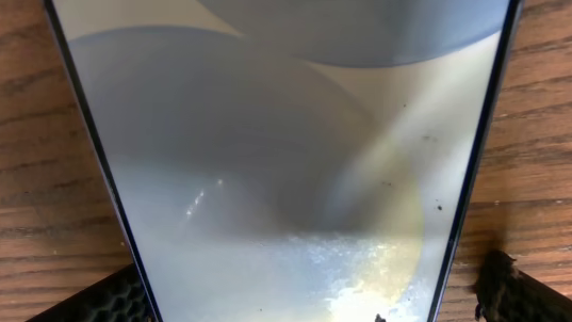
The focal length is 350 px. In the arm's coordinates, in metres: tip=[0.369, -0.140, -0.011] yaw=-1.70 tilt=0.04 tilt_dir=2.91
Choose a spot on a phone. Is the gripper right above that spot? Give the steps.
Phone: at (288, 84)
Where the gripper would land: (303, 281)
Gap right in the image ≈ -0.003 m
Gap up in the image ≈ 0.058 m
Image right, in the arm's axes = (cos(yaw), sin(yaw)) = (cos(-1.70), sin(-1.70)) = (-0.129, -0.992)
Image up, in the arm's axes = (-sin(yaw), cos(yaw)) = (0.992, -0.129)
Move = gap right · image right + gap up · image up = -0.003 · (-0.129, -0.992) + 0.058 · (0.992, -0.129) = (0.058, -0.005) m
Target = tip + move = (0.369, -0.140) + (0.058, -0.005) = (0.427, -0.145) m
Distance to move = √(0.058² + (-0.005)²) = 0.058 m
Lined up (within 0.02 m)? 0.058 ≥ 0.02, so no
